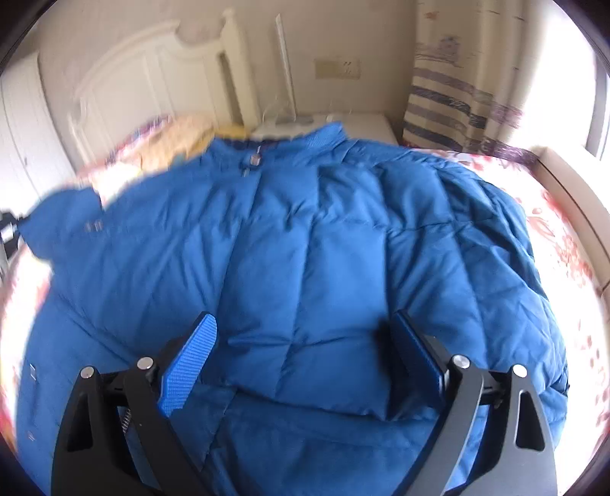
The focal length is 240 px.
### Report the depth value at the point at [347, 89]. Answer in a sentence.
That's 0.755 m.

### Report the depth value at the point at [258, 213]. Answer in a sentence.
That's 0.159 m.

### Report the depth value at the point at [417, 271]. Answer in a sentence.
That's 0.122 m.

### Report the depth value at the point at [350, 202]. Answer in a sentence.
That's 0.157 m.

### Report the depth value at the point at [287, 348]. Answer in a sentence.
That's 0.103 m.

